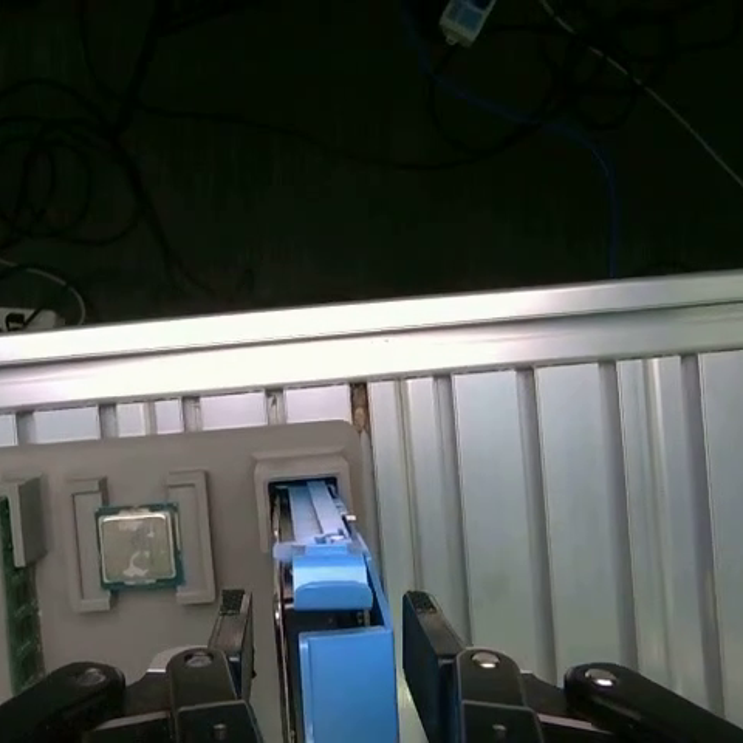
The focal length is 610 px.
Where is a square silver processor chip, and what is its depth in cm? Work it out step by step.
Position in the image: (136, 537)
Endpoints: (136, 507), (142, 586)
Size in the image = sqrt((142 - 136)^2 + (586 - 507)^2) = 79 px
Physical size: about 3.5 cm
Distance from the camera = focal length * physical size / size in the image = 610 * 3.5 / 79 = 27.0 cm
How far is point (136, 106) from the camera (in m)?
1.118
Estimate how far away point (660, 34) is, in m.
1.118
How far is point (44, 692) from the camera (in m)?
0.095
